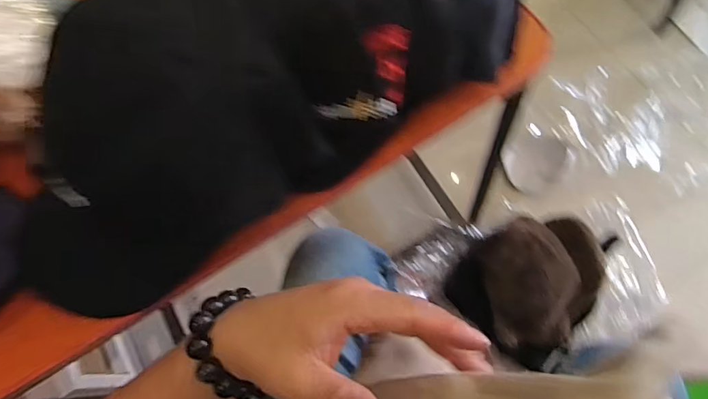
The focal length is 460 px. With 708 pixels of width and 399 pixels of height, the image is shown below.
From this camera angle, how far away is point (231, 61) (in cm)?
25.5

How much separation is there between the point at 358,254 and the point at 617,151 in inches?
30.36

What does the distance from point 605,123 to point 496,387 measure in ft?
3.195

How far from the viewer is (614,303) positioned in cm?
89.1

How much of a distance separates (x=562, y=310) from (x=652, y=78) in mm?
749

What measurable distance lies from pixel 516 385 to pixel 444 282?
30.62 inches

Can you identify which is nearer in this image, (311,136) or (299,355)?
(299,355)

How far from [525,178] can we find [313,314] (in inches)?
35.09

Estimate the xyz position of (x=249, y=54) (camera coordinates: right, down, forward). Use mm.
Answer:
(-57, -80, 256)

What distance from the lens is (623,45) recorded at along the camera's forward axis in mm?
1239

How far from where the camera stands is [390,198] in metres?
1.014

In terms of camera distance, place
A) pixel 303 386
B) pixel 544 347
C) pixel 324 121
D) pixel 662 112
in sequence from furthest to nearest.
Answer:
pixel 662 112 → pixel 544 347 → pixel 324 121 → pixel 303 386

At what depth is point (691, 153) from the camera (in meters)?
1.024

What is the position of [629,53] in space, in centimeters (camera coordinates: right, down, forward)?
(78.7, -41.6, 121.9)

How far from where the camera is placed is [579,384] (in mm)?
219

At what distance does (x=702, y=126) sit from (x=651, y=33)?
32.5 cm

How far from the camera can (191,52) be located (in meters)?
0.250

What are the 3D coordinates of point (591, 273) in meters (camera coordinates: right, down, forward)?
(0.454, 0.141, 0.844)

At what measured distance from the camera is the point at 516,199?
1.005 meters

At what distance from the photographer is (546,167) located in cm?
101.1

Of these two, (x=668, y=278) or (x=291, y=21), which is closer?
(x=291, y=21)

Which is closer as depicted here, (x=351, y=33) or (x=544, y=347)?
(x=351, y=33)

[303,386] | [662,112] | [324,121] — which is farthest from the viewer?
[662,112]
